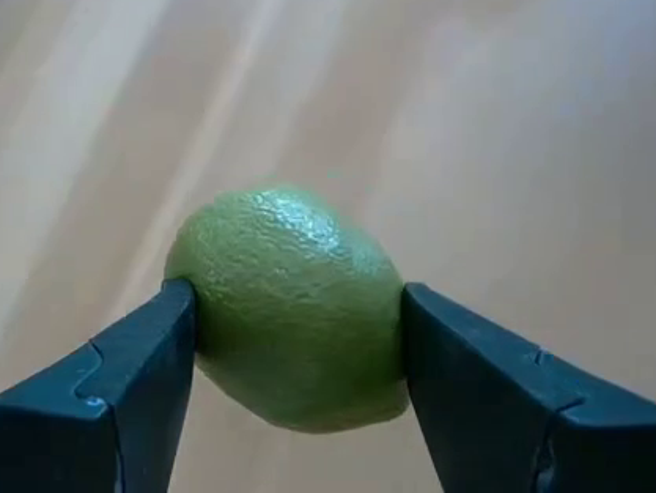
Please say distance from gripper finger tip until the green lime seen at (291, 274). 15 mm.
